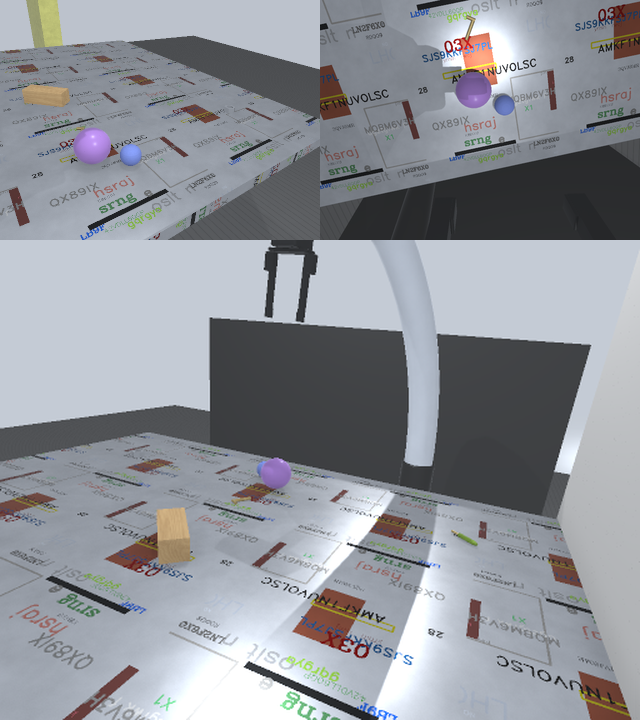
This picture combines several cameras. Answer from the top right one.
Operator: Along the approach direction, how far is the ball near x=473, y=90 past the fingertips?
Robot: ~28.0 centimetres
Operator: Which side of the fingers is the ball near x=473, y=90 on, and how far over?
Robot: 2.4 centimetres left
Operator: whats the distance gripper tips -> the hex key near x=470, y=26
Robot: ~35.9 centimetres
